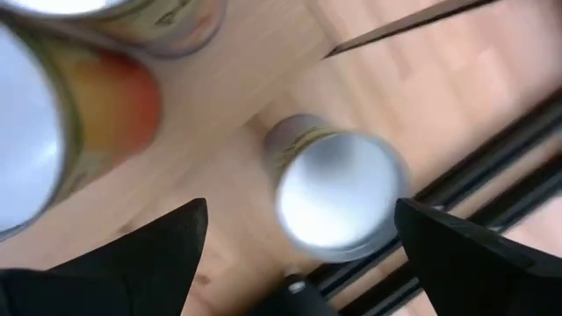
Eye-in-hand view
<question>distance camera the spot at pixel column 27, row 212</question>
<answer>77 millimeters</answer>
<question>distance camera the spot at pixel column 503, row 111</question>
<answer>247 millimeters</answer>
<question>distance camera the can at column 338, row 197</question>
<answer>138 millimeters</answer>
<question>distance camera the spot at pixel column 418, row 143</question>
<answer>244 millimeters</answer>
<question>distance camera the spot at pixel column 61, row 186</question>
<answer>79 millimeters</answer>
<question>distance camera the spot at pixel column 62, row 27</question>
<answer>77 millimeters</answer>
